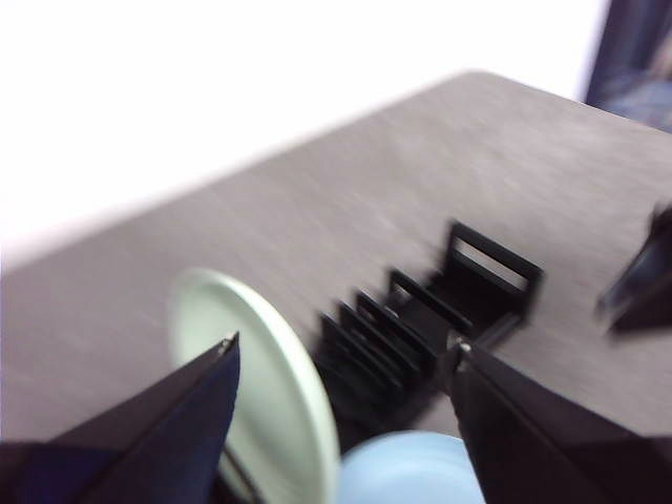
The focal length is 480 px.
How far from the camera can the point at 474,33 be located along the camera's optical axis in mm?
1060

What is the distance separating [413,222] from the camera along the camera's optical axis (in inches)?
27.63

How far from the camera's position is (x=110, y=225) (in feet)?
2.36

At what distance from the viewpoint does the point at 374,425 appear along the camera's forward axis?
17.35 inches

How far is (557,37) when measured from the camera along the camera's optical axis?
1.28 m

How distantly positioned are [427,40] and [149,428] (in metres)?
1.04

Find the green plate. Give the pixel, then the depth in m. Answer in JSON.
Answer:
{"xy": [263, 390], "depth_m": 0.383}

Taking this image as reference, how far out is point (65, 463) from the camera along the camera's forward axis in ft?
0.20

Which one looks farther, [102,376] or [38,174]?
[38,174]

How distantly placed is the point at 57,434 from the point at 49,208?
0.33 m

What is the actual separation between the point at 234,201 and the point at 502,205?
41.4 centimetres

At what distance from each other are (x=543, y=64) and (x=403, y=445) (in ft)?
3.94

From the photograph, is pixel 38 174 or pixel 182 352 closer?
pixel 182 352

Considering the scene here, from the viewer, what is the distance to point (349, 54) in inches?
34.52

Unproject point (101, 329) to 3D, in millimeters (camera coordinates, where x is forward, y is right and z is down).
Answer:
(564, -286, 90)

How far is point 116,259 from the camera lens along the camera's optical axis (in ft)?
2.16

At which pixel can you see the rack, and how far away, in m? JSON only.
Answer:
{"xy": [442, 305], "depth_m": 0.472}

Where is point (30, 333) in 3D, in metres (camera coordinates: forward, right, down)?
(0.563, -0.368, 0.095)

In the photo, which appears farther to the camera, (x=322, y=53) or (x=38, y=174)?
(x=322, y=53)
